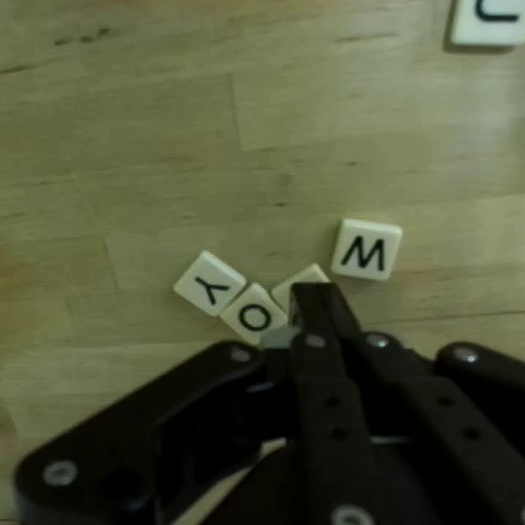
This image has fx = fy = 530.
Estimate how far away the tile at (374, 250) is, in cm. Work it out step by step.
True size ≈ 2.0 cm
Edges: (336, 243), (396, 255)
Size in the image = √((396 - 336)² + (255 - 243)²) = 61 px
Distance from the camera = focal length · true size / size in the image = 530 · 2.0 / 61 = 17.4 cm
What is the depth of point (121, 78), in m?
0.16
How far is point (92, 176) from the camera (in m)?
0.17
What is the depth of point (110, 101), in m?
0.16
